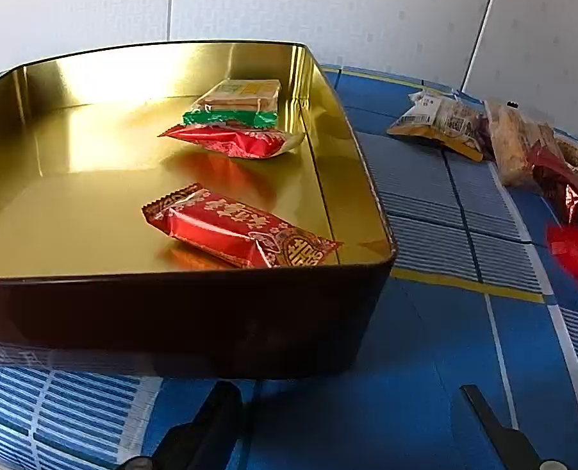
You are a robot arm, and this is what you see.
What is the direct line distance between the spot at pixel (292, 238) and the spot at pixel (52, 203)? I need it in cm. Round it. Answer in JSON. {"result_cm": 16}
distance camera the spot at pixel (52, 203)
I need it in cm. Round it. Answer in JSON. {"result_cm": 21}
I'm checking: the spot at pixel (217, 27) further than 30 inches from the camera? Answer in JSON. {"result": false}
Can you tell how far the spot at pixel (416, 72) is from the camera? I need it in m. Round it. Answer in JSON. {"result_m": 0.46}
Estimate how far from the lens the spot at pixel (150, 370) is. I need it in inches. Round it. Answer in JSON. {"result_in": 5}
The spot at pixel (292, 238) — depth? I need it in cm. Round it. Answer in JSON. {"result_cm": 15}
